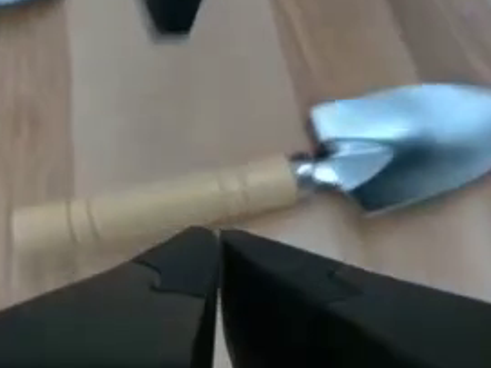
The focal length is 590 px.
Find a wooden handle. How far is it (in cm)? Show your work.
Position in the image: (203, 198)
Edge pixels: (14, 238), (294, 181)
Apparent span = √((294 - 14)² + (238 - 181)²) = 286 px
Actual span ≈ 10.3 cm
Depth = focal length × actual span / apparent span = 590 × 10.3 / 286 = 21.2 cm
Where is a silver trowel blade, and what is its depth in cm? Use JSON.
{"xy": [453, 129], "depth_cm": 19.3}
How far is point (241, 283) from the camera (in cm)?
8.6
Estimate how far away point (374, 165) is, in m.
0.190
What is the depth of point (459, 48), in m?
0.211
